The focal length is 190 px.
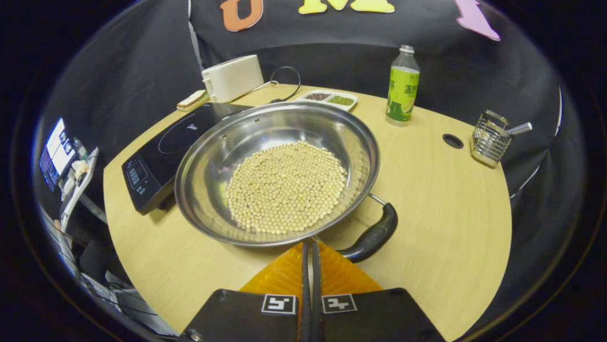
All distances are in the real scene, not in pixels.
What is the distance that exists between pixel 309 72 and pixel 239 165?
57.2cm

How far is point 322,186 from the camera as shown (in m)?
0.25

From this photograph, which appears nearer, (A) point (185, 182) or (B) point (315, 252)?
(B) point (315, 252)

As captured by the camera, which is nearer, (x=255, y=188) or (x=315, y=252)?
(x=315, y=252)

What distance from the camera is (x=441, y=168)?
26.6 cm

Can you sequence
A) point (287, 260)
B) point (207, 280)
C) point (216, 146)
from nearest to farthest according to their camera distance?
point (287, 260) < point (207, 280) < point (216, 146)

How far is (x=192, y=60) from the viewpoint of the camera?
64.2 centimetres

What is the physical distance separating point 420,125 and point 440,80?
271mm

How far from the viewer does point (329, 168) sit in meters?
0.27

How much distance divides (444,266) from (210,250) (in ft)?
1.03

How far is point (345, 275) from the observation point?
0.09 metres

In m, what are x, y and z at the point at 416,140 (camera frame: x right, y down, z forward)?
(0.238, -0.074, 0.331)

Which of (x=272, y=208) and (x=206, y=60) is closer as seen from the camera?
(x=272, y=208)

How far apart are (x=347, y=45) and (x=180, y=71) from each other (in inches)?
33.19

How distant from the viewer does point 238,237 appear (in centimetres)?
17.8

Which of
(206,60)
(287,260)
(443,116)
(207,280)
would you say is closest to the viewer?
(287,260)

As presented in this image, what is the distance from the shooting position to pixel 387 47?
425mm

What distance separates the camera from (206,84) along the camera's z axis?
0.50 meters

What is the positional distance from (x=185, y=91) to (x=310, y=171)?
3.122 ft

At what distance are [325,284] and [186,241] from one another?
0.24m

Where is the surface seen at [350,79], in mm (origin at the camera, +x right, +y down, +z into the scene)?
(170, -384, 585)

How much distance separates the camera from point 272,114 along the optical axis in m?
0.30

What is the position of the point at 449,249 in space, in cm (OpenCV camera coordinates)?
(19.2, 11.7, 16.2)
